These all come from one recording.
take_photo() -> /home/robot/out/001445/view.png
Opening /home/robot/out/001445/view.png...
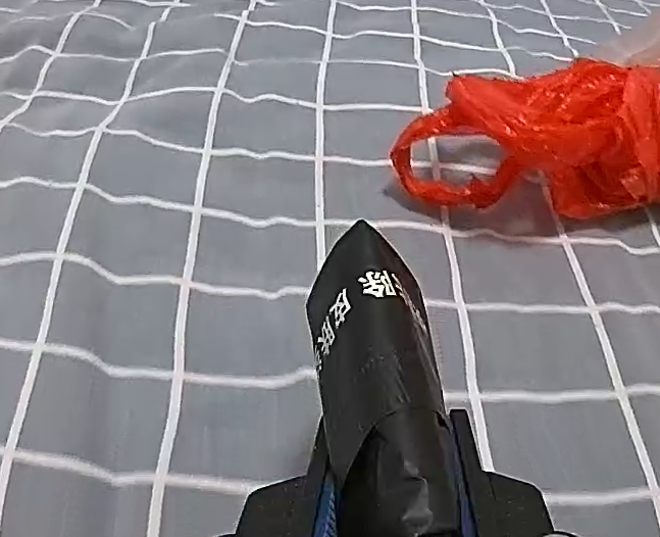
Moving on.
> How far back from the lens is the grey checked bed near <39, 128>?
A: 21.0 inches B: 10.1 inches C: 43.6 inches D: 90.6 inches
B: 10.1 inches
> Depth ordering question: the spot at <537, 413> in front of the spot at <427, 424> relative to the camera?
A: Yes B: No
B: No
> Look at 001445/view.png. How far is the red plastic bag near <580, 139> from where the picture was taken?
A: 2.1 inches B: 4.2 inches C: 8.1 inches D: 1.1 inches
C: 8.1 inches
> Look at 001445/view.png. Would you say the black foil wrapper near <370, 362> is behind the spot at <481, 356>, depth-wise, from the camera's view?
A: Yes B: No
B: No
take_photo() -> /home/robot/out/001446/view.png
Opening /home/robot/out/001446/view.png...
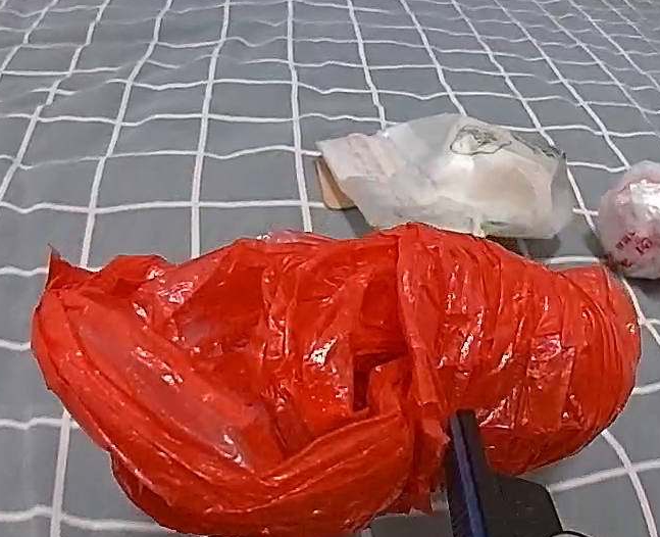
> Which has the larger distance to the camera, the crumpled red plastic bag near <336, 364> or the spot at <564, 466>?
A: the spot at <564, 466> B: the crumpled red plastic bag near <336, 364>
A: the spot at <564, 466>
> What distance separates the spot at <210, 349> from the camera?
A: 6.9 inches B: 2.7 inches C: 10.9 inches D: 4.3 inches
D: 4.3 inches
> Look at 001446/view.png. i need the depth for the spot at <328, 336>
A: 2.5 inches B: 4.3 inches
B: 4.3 inches
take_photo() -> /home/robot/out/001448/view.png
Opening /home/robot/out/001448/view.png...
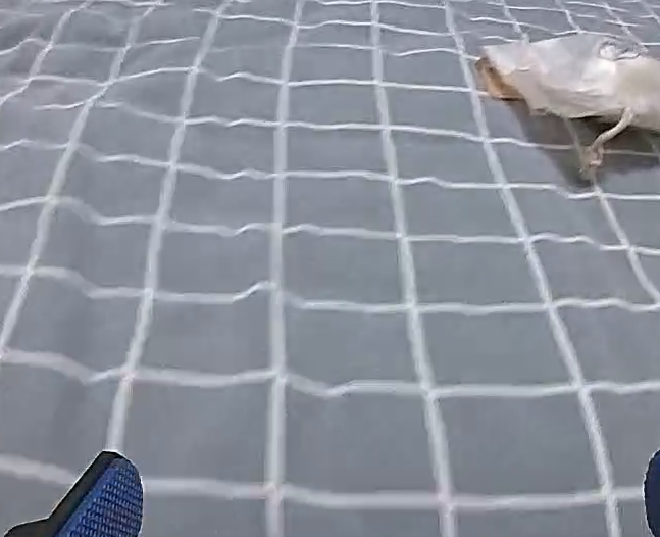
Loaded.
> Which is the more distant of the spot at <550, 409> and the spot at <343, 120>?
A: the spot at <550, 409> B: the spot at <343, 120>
B: the spot at <343, 120>
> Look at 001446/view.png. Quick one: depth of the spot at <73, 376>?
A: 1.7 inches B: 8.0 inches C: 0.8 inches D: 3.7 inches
D: 3.7 inches
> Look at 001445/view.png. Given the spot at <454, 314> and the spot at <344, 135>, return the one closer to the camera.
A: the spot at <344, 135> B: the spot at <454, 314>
B: the spot at <454, 314>
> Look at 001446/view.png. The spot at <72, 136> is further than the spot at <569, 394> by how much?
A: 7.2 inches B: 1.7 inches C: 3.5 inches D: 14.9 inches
A: 7.2 inches
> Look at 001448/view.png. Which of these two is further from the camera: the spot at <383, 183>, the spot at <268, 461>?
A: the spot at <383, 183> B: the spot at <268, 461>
A: the spot at <383, 183>
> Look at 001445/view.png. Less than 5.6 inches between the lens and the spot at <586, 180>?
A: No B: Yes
A: No
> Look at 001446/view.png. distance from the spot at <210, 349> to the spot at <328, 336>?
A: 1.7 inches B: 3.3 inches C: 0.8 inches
C: 0.8 inches
